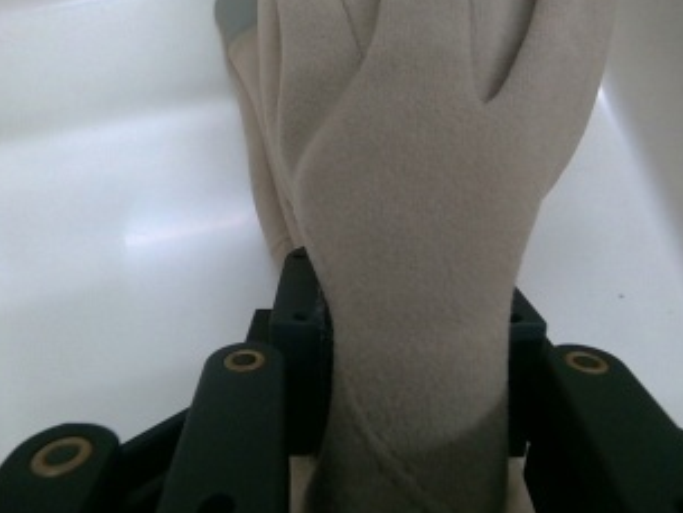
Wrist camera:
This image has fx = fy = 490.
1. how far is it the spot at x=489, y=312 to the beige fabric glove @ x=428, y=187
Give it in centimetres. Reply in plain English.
Straight-line distance, the spot at x=489, y=312 to the beige fabric glove @ x=428, y=187: 2.2 cm.
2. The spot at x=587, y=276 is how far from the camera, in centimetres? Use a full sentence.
The distance between the lens and the spot at x=587, y=276 is 15.0 cm.
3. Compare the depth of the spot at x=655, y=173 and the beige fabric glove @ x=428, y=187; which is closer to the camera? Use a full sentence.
Between the spot at x=655, y=173 and the beige fabric glove @ x=428, y=187, the one that comes first in depth is the beige fabric glove @ x=428, y=187.
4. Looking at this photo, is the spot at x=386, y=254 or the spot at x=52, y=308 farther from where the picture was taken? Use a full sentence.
Checking the spot at x=386, y=254 against the spot at x=52, y=308, the farther from the camera turns out to be the spot at x=52, y=308.
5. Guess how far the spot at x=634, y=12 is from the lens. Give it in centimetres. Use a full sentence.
Along the camera's viewing axis, the spot at x=634, y=12 is 14.9 cm out.
